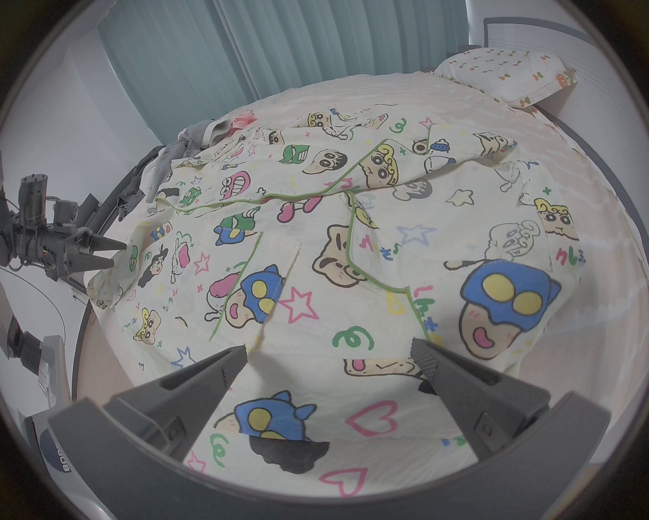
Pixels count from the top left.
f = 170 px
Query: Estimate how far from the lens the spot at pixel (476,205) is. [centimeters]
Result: 10.2
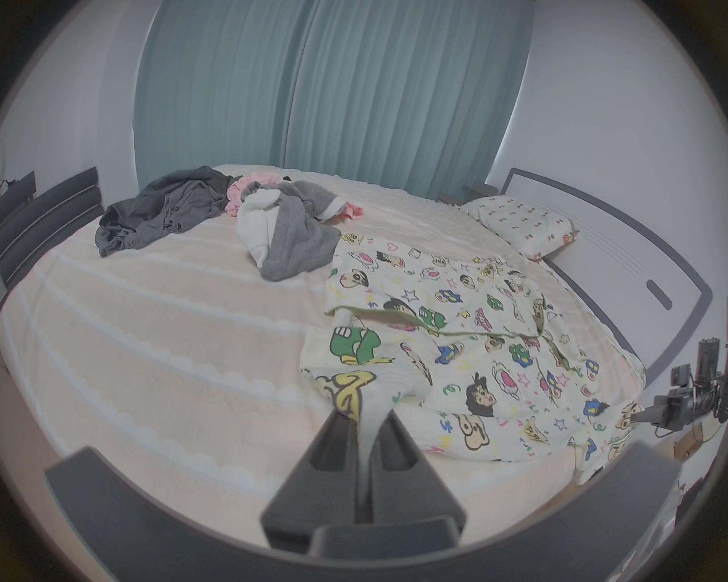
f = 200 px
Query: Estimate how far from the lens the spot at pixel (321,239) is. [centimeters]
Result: 34.3
